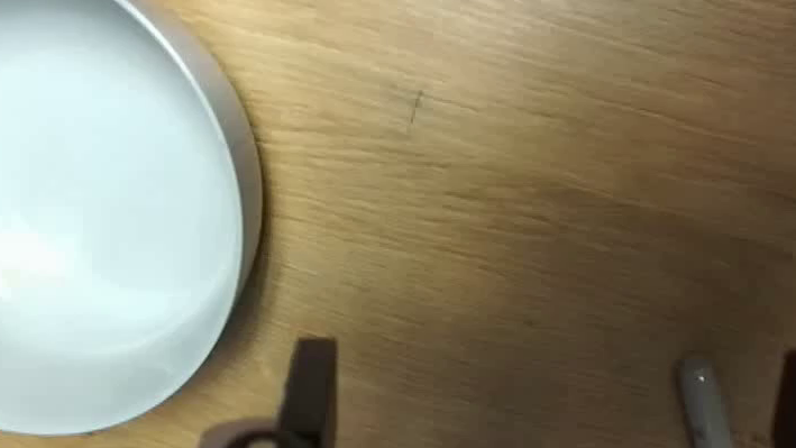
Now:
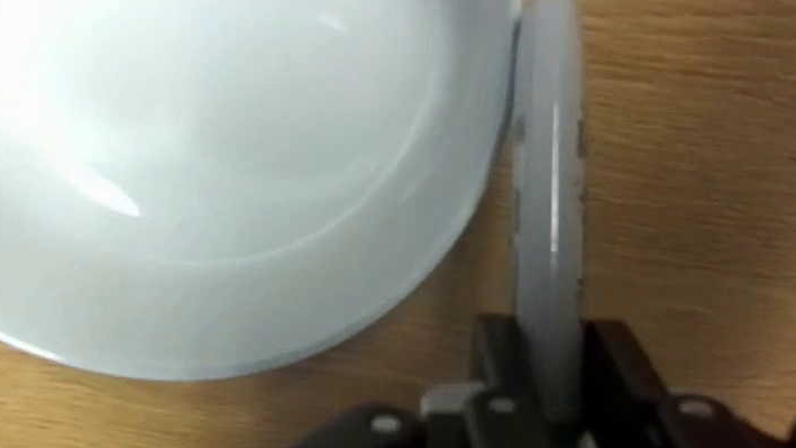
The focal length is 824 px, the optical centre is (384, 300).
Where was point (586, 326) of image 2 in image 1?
moved
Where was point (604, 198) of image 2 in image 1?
[383, 335]
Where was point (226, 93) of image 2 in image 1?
[102, 229]
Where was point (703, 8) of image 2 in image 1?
[447, 204]
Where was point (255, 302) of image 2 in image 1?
[92, 382]
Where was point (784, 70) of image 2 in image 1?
[512, 254]
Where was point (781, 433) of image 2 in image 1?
out of view
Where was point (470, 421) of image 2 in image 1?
on the gripper
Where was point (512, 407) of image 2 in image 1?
on the gripper
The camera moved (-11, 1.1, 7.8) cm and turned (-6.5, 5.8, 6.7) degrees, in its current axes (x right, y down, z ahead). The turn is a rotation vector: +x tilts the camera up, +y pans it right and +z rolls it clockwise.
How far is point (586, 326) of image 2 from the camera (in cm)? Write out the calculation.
Same point in image 1: it moved, so can't triangulate
Estimated depth ≈ 16.9 cm
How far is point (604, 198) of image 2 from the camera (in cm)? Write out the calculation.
Same point in image 1: (383, 335)
Lens distortion: small
Without the rotation = (383, 335) rotated by (6.5, -5.8, -6.7) degrees = (298, 246)
Disparity in x = 298 - 604 = -306 px
Pixels from centre = 298 - 384 = -86 px
Depth = (focal length × move right - pixels from centre × move ahead) / disparity = (824 × (-11) - (-86) × 7.8) / (-306) = (-9064 - (-670.8)) / (-306) = -8393.2 / (-306) = 27.4 cm
